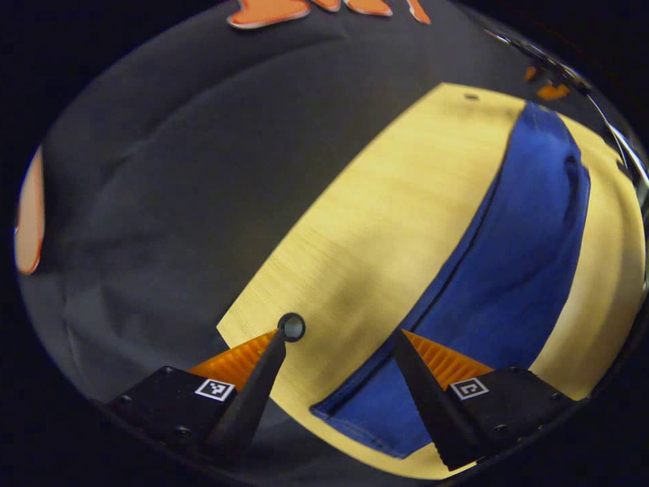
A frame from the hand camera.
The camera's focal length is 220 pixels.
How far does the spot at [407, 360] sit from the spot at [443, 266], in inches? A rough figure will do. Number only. 8
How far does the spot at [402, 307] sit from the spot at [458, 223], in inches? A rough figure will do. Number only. 6
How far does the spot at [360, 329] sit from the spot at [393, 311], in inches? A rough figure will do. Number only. 2
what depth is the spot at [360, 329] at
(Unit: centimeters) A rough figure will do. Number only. 28
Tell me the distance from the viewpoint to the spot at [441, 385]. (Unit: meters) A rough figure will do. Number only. 0.07
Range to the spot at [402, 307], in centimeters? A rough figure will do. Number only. 26
